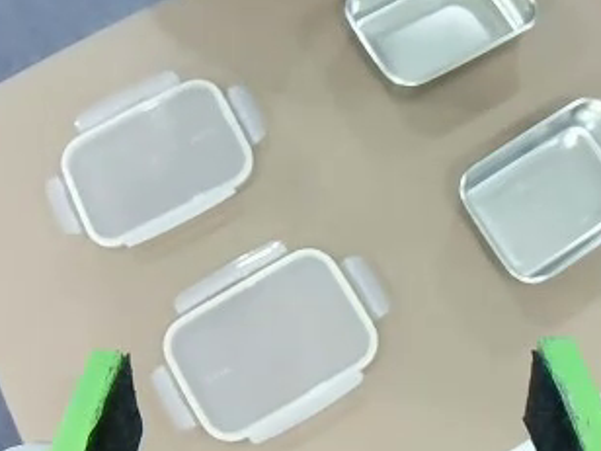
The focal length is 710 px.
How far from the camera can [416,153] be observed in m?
0.711

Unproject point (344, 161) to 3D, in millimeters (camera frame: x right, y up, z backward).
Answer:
(44, 65, -713)

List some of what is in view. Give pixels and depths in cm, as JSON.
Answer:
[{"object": "lids", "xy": [270, 342], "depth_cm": 67.6}]

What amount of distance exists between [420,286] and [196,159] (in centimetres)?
25.8

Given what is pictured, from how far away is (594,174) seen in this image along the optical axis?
2.274 ft

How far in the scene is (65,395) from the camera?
2.211ft

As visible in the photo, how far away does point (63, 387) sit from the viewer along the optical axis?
67.6 centimetres

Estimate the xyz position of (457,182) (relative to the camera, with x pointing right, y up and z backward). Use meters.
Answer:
(0.158, 0.042, -0.702)

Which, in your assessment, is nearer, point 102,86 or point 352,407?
point 352,407

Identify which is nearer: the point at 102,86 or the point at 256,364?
the point at 256,364

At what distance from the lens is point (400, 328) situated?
67.3cm

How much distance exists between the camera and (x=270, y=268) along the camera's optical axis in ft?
2.260

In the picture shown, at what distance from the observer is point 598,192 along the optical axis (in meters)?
0.689

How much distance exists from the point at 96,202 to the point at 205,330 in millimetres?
174

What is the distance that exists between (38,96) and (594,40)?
2.068 ft

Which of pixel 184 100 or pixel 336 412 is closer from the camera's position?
pixel 336 412

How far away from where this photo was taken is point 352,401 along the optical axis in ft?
2.165

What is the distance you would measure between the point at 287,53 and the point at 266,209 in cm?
17.3
